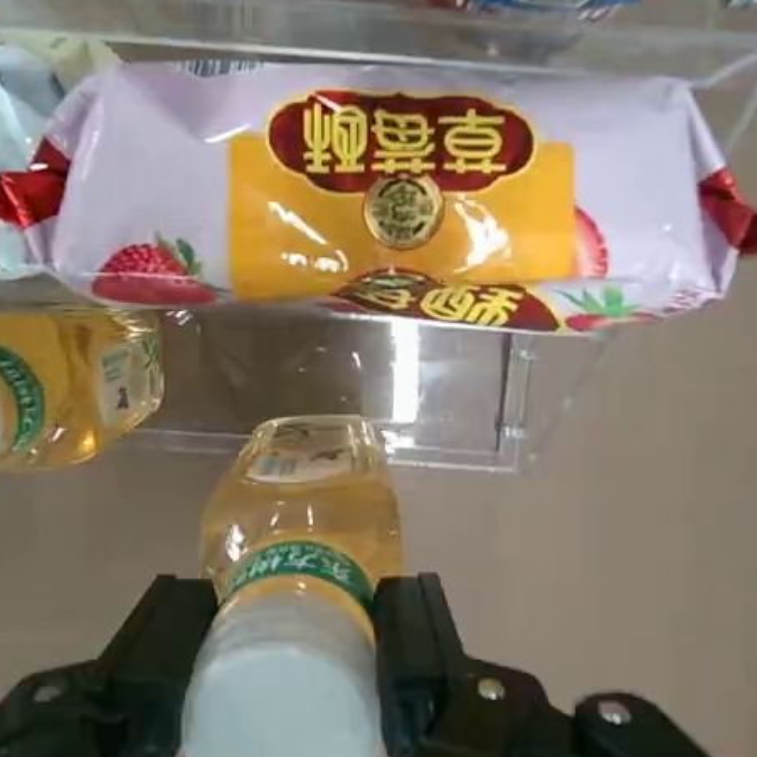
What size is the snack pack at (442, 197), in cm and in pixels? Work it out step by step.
Actual span ≈ 17.5 cm
Endpoints: (1, 178), (752, 211)
Span in the image = √((752 - 1)² + (211 - 178)²) = 752 px
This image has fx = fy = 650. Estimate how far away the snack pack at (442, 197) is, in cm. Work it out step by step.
Depth = focal length · actual span / span in the image = 650 · 17.5 / 752 = 15.1 cm
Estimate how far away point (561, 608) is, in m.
0.364
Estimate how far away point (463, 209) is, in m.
0.151
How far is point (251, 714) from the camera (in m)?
0.109
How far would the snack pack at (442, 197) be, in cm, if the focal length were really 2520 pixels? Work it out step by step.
Depth = focal length · actual span / span in the image = 2520 · 17.5 / 752 = 58.6 cm
